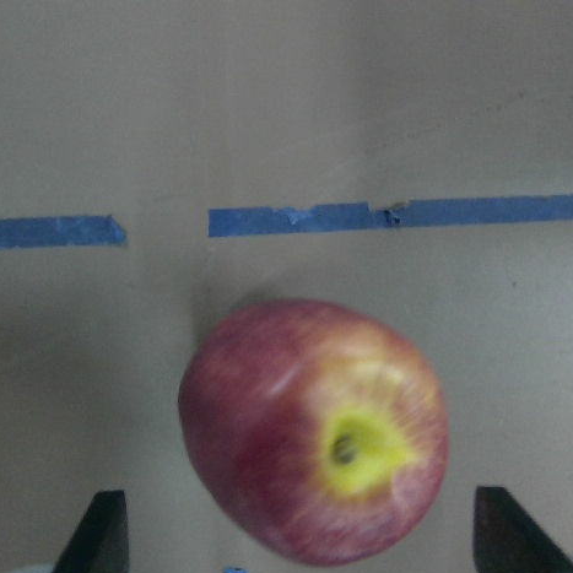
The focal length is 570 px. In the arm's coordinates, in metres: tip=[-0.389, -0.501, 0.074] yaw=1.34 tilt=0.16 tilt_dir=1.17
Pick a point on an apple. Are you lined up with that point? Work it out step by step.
Apple: pixel (304, 465)
Going straight down, the gripper lands at: (277, 460)
Gap right in the picture: about 0.008 m
Gap up in the picture: about -0.001 m
Picture right, in the arm's axes = (cos(yaw), sin(yaw)) = (cos(1.34), sin(1.34)) = (0.229, 0.973)
Picture up, in the arm's axes = (-sin(yaw), cos(yaw)) = (-0.973, 0.229)
Move = gap right * picture right + gap up * picture up = 0.008 * (0.229, 0.973) + (-0.001) * (-0.973, 0.229) = (0.003, 0.008) m
Goal = tip + move = (-0.389, -0.501) + (0.003, 0.008) = (-0.386, -0.493) m
Distance to move = sqrt(0.003^2 + 0.008^2) = 0.009 m
Lined up (within 0.02 m)? 0.009 < 0.02, so yes
